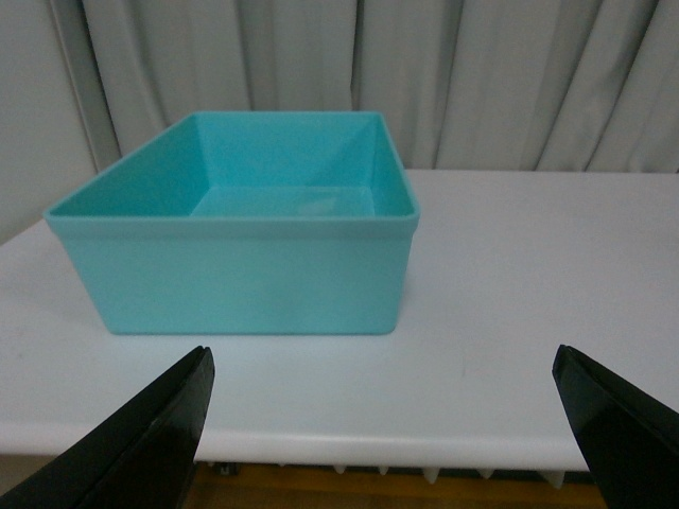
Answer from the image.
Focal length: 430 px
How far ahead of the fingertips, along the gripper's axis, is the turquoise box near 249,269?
17.4 centimeters.

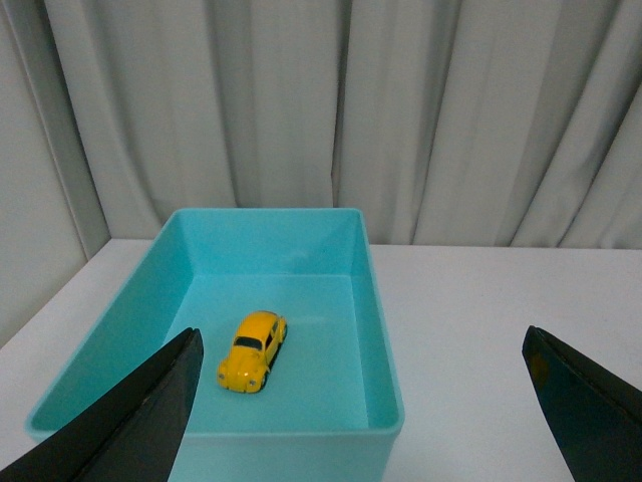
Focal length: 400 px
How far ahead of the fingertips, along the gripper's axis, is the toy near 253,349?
20.0 centimeters.

